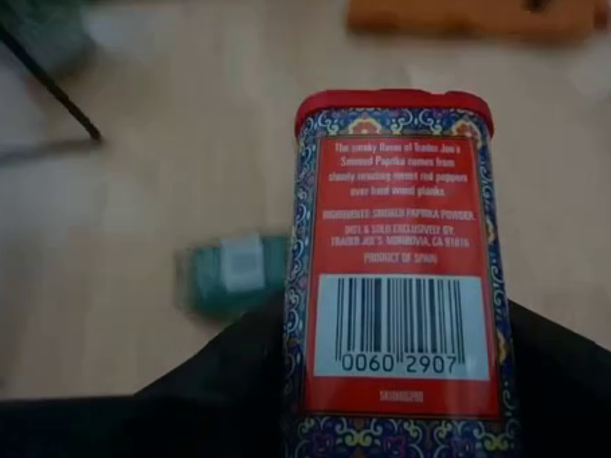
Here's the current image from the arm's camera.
From the viewpoint of this photo, point x=288, y=168 is 13.5 in away.
For point x=488, y=35 versus point x=313, y=196, the deeper object is point x=488, y=35.
Point x=488, y=35 and point x=288, y=168 are 8.6 in apart.
The segment joining point x=62, y=160 and point x=73, y=192 has a length of 1.6 in.
Checking point x=335, y=132 against point x=73, y=192, the farther from the camera turns out to be point x=73, y=192.
From the lens, point x=62, y=160 is about 15.4 in away.
